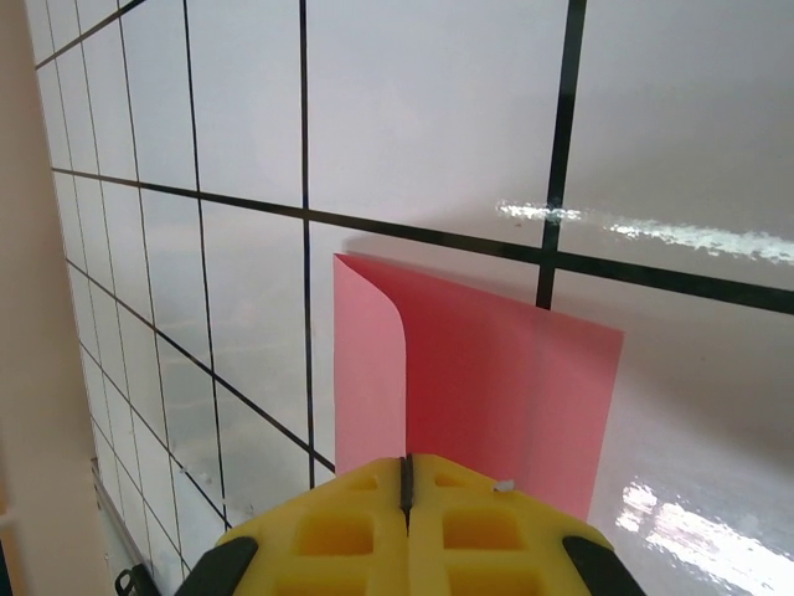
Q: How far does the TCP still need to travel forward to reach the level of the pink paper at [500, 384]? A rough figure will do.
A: about 37 mm
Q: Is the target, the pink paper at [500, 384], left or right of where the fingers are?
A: right
